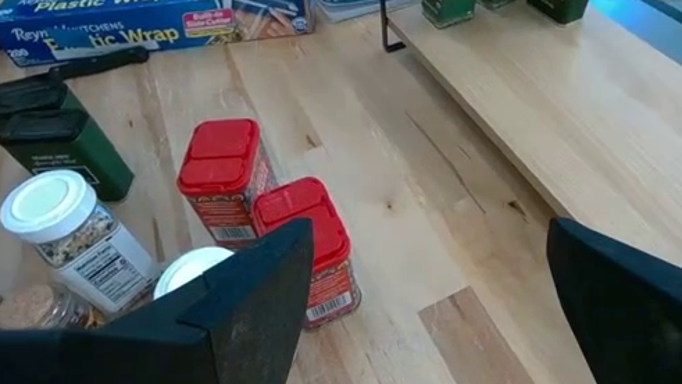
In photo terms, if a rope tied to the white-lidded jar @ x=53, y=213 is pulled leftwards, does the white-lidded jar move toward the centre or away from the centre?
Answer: Away from the centre
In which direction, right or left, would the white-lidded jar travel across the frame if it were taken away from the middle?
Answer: Left
